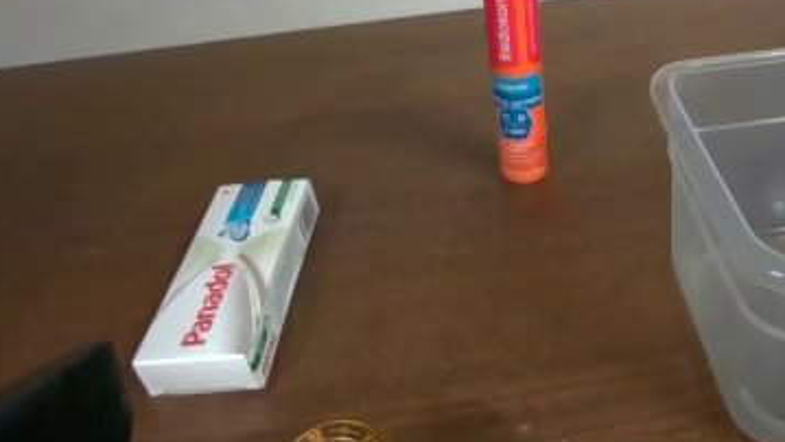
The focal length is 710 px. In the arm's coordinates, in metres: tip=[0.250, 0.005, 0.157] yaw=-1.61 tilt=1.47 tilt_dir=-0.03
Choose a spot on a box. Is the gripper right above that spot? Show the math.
Box: at (204, 353)
Spot straight below the gripper: below the image
Error right in the image ~ -0.126 m
Error up in the image ~ 0.135 m
Image right, in the arm's axes = (cos(yaw), sin(yaw)) = (cos(-1.61), sin(-1.61)) = (-0.039, -0.999)
Image up, in the arm's axes = (-sin(yaw), cos(yaw)) = (0.999, -0.039)
Move = error right * image right + error up * image up = -0.126 * (-0.039, -0.999) + 0.135 * (0.999, -0.039) = (0.140, 0.121) m
New position = tip + move = (0.250, 0.005) + (0.140, 0.121) = (0.390, 0.126) m
Distance to move = sqrt(0.140**2 + 0.121**2) = 0.185 m
Lined up (within 0.02 m)? 0.185 >= 0.02, so no
